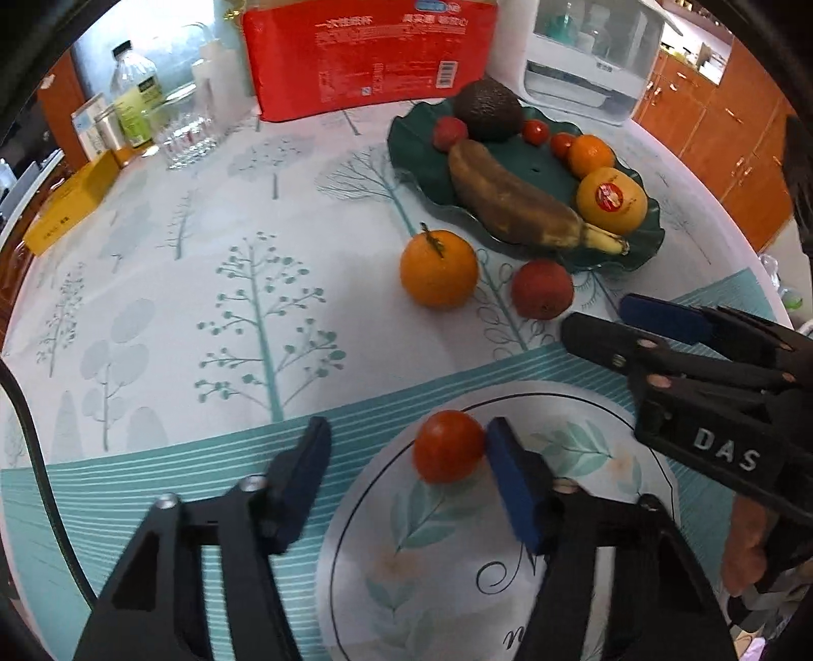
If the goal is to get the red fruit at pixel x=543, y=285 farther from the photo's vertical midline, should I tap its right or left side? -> left
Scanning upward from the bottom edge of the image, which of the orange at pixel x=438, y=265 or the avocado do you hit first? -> the orange
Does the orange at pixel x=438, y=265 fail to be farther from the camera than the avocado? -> yes
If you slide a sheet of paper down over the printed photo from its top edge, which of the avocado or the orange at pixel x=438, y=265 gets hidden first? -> the avocado
